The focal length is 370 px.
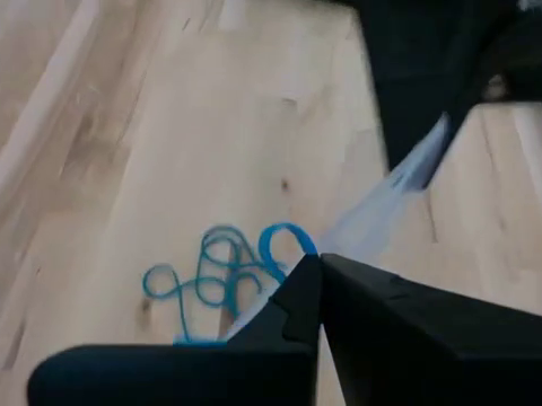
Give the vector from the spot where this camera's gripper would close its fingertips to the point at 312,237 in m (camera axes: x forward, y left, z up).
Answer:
(0.185, -0.019, -0.009)

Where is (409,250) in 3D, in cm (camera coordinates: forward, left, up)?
(30.6, -11.8, -4.1)

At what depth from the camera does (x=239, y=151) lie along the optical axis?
316 mm

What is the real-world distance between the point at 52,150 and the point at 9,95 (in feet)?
0.210

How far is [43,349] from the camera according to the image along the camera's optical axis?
22.3cm

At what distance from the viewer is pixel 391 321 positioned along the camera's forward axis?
0.189ft

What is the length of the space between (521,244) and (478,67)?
0.929ft

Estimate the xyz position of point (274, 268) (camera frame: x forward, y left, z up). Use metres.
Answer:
(0.275, -0.003, -0.050)

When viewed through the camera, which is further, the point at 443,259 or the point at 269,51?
the point at 269,51

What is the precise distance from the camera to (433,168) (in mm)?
124

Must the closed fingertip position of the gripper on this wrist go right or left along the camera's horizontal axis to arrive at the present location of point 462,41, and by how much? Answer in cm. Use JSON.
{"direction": "right", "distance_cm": 4.6}

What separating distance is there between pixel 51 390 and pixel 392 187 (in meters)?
0.112

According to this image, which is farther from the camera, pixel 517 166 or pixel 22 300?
pixel 517 166

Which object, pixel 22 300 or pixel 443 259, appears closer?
pixel 22 300

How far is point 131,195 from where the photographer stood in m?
0.279

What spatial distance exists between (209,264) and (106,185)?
9.9 cm

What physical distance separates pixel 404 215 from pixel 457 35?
0.227 m

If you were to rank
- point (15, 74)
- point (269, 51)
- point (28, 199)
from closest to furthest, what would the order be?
point (28, 199), point (15, 74), point (269, 51)

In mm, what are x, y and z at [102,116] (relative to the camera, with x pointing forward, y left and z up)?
(304, 139, 71)

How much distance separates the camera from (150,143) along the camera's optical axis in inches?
11.89

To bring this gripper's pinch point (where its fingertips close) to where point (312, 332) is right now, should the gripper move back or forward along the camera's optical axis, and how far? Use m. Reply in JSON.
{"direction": "back", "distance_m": 0.048}

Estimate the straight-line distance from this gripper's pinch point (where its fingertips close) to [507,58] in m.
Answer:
0.105

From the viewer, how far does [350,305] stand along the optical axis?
76 millimetres

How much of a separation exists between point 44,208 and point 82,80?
0.122 m

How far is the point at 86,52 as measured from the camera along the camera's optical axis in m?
0.331

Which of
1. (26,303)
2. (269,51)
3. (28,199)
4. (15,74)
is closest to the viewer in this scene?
(26,303)

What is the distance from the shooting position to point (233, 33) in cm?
38.0
